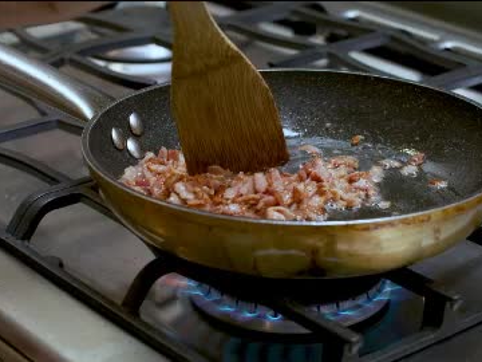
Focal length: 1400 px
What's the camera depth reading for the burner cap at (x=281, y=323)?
77.6 cm
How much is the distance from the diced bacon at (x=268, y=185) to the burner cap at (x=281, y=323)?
9.4 cm
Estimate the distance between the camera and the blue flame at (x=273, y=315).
77.9 cm
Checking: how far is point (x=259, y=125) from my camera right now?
86.8 cm
